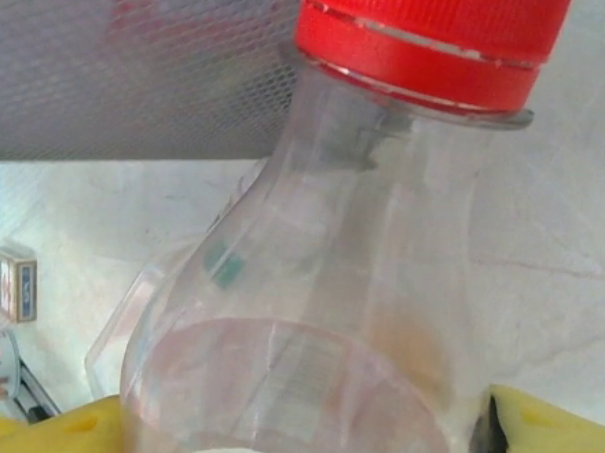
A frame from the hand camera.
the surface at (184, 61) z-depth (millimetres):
144
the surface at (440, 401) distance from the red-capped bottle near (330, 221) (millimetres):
30
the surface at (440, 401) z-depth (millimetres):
77
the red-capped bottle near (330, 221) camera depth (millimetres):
71
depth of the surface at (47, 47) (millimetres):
118
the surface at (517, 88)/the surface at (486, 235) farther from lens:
surface at (486, 235)
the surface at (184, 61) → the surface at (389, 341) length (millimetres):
103
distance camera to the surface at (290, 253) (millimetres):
72
